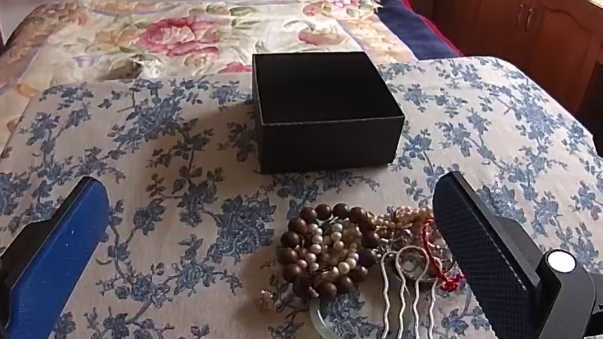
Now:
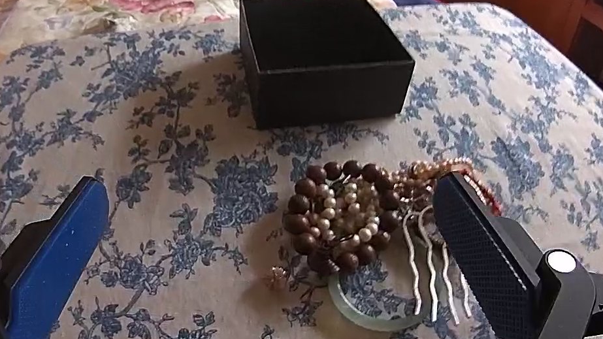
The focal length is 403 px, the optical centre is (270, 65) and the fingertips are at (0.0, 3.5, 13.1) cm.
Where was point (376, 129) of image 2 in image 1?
[369, 176]
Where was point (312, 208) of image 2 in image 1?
[302, 243]
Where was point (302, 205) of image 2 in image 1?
[292, 240]
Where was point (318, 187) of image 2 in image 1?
[308, 225]
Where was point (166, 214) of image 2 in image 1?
[176, 242]
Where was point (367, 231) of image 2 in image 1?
[346, 265]
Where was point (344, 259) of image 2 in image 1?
[324, 287]
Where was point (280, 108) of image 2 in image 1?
[282, 155]
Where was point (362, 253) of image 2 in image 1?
[340, 283]
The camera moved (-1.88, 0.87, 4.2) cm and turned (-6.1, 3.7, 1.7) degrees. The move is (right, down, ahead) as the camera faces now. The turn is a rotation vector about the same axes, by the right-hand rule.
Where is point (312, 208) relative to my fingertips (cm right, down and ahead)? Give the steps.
In image 1: (302, 243)
Lens distortion: noticeable, but triangulation still works here
Without the rotation = (302, 243) rotated by (6.1, -3.7, -1.7) degrees = (280, 193)
Parallax in x = 280 - 312 = -32 px
Pixels from centre = 280 - 270 = 10 px
Depth = (focal length × move right - pixels from centre × move ahead) / parallax = (403 × (-1.88) - 10 × 4.2) / (-32) = (-757.64 - 42) / (-32) = -799.64 / (-32) = 25.0 cm
Right of the camera ≈ 2.8 cm
Down from the camera ≈ 9.3 cm
Offset = (right, down, depth) - fingertips = (2.8, 9.3, 25.0) - (0.0, 3.5, 13.1) = (2.8, 5.8, 11.9) cm
Between the fingers? no
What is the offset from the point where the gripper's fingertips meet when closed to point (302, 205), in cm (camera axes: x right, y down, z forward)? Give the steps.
In image 1: (292, 240)
Lens distortion: noticeable, but triangulation still works here
Without the rotation = (292, 240) rotated by (6.1, -3.7, -1.7) degrees = (270, 191)
Parallax in x = 270 - 302 = -32 px
Pixels from centre = 270 - 270 = 0 px
Depth = (focal length × move right - pixels from centre × move ahead) / parallax = (403 × (-1.88) - 0 × 4.2) / (-32) = (-757.64 - 0) / (-32) = -757.64 / (-32) = 23.7 cm
Right of the camera ≈ 1.9 cm
Down from the camera ≈ 8.6 cm
Offset = (right, down, depth) - fingertips = (1.9, 8.6, 23.7) - (0.0, 3.5, 13.1) = (1.9, 5.1, 10.6) cm
Between the fingers? no
